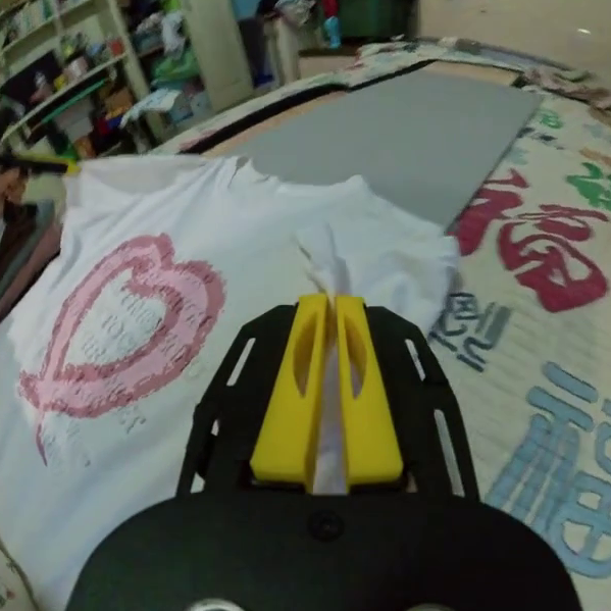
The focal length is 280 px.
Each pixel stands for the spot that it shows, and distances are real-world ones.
The vector from pixel <276, 75> to pixel <302, 50> has a length of 95.3 cm.
Looking at pixel <276, 75> and pixel <206, 142>, what sits nearer the lens is pixel <206, 142>.
The depth at pixel <302, 50> is 214.9 cm.
The distance from the camera to pixel <209, 274> comes out to 42.7 cm.
In camera coordinates, pixel <319, 89> has a depth of 100.7 cm.
The z-distance from the camera to pixel <274, 68> is 287.1 cm.
